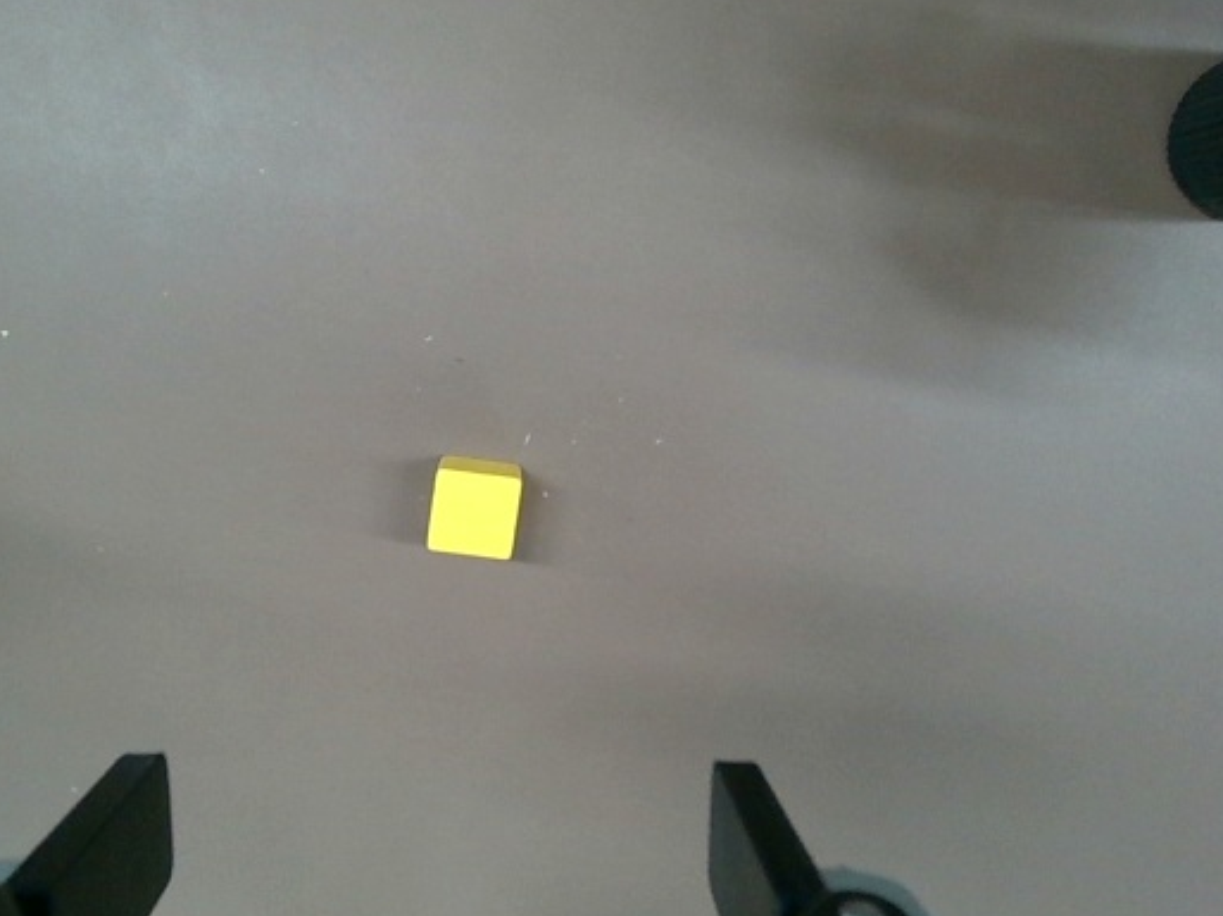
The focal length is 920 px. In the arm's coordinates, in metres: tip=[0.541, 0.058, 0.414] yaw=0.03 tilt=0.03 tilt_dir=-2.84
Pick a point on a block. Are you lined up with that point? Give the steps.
Block: pixel (474, 505)
Spot straight below the gripper: (503, 468)
Gap right in the picture ≈ -0.017 m
Gap up in the picture ≈ -0.019 m
Picture right, in the arm's axes = (cos(yaw), sin(yaw)) = (cos(0.03), sin(0.03)) = (1.000, 0.030)
Picture up, in the arm's axes = (-sin(yaw), cos(yaw)) = (-0.030, 1.000)
Move = gap right × picture right + gap up × picture up = -0.017 × (1.000, 0.030) + (-0.019) × (-0.030, 1.000) = (-0.016, -0.020) m
Goal = tip + move = (0.541, 0.058) + (-0.016, -0.020) = (0.525, 0.038) m
Length of the move = √((-0.016)² + (-0.020)²) = 0.026 m
Lined up (within 0.02 m)? 0.026 ≥ 0.02, so no
